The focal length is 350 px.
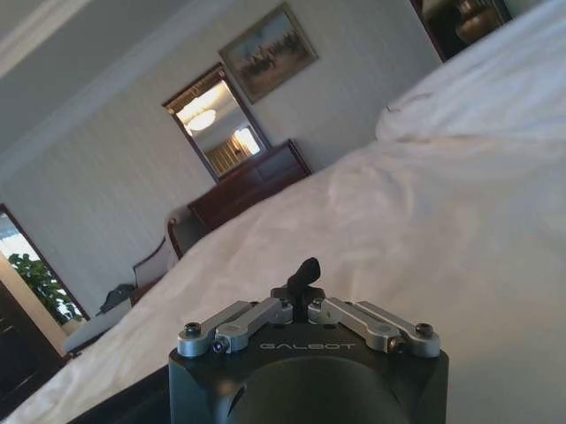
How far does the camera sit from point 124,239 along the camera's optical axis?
3.942 metres

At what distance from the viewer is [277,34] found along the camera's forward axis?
10.863 feet

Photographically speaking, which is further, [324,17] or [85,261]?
[85,261]

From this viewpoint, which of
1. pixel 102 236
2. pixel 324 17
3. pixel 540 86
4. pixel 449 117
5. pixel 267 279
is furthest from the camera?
pixel 102 236

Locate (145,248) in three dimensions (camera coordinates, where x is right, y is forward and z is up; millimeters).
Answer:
(-1513, 3932, -386)

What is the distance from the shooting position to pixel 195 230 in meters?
3.438

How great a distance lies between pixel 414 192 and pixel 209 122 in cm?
330.5

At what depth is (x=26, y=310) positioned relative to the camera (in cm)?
443.3

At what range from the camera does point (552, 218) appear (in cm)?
25.5

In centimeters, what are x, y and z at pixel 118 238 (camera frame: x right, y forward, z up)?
(-182.2, 394.4, -26.6)

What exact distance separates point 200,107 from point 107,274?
2.232 meters

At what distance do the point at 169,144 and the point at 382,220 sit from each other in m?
3.519

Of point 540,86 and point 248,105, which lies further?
point 248,105

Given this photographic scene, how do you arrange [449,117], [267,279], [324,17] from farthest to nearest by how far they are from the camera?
1. [324,17]
2. [449,117]
3. [267,279]

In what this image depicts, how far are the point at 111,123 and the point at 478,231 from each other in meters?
4.022

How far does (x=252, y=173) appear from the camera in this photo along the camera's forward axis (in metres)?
3.165

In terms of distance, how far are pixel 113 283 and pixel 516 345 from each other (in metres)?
4.463

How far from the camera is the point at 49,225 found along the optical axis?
13.164 feet

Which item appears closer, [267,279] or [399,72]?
[267,279]

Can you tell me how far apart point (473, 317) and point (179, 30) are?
3845 millimetres

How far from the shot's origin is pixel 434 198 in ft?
1.406

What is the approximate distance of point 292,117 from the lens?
3461 mm

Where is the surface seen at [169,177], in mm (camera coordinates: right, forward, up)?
(-1177, 3732, 397)
